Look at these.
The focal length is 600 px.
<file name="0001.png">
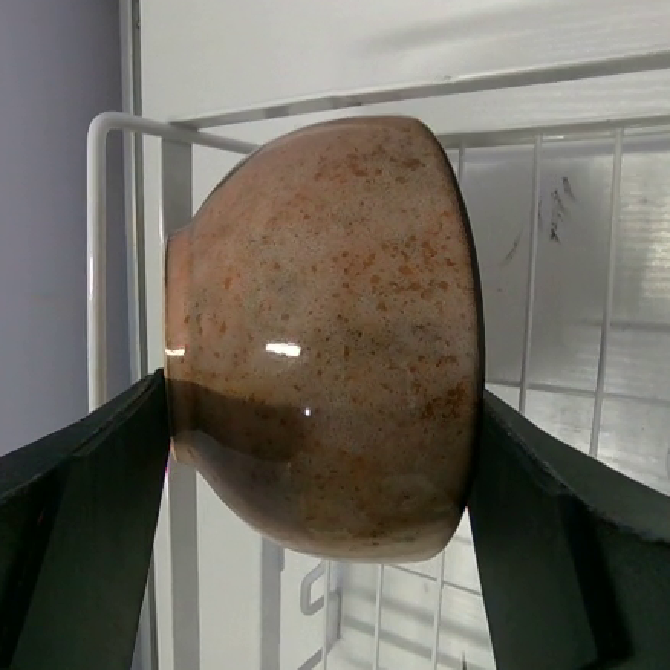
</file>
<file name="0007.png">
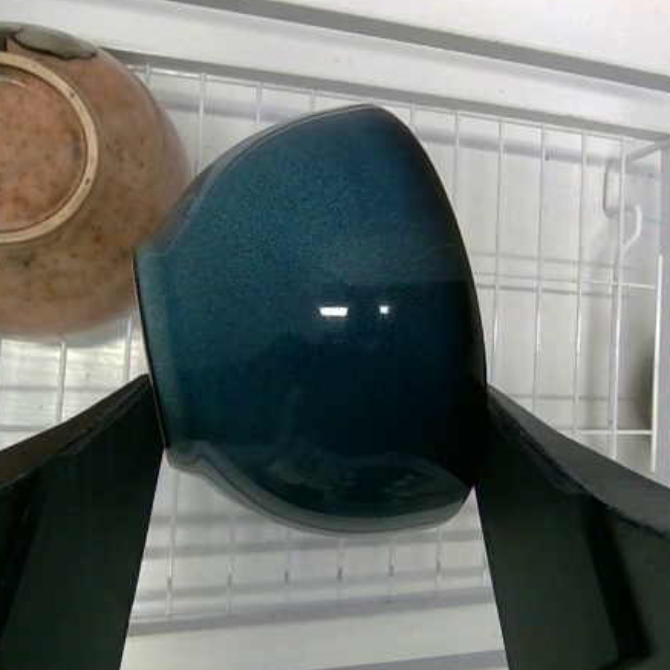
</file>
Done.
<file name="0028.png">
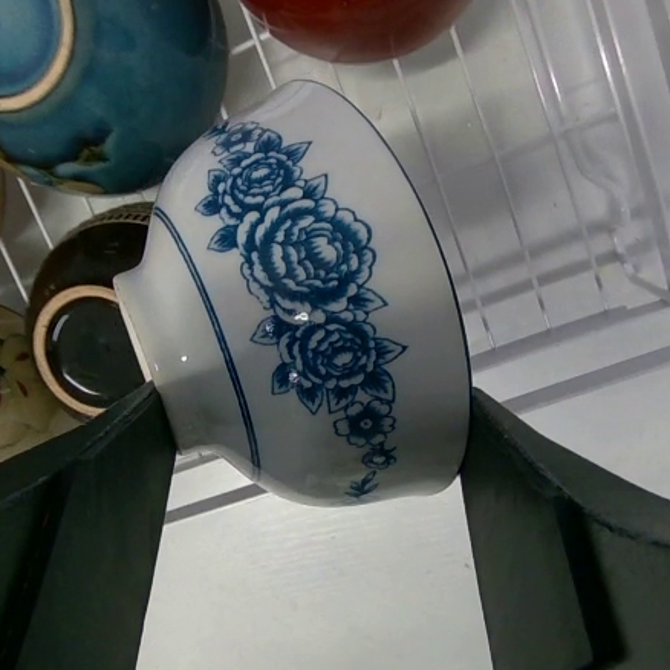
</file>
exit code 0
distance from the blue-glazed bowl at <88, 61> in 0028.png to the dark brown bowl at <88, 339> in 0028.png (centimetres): 10.1
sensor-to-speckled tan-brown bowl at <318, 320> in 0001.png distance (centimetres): 11.8
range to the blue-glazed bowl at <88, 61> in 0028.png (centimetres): 20.6
